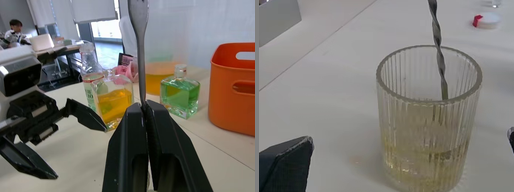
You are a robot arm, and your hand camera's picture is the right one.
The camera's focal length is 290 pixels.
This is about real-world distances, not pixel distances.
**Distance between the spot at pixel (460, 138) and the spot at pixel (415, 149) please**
3.2 centimetres

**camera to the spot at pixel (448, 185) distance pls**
21.9 centimetres

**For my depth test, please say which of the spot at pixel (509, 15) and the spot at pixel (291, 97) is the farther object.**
the spot at pixel (509, 15)

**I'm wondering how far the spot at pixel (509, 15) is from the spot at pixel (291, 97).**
35.4 centimetres

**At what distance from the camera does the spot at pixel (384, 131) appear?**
20.4 centimetres

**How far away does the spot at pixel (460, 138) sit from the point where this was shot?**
19.6 centimetres

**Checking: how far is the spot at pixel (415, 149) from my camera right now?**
19.0 centimetres

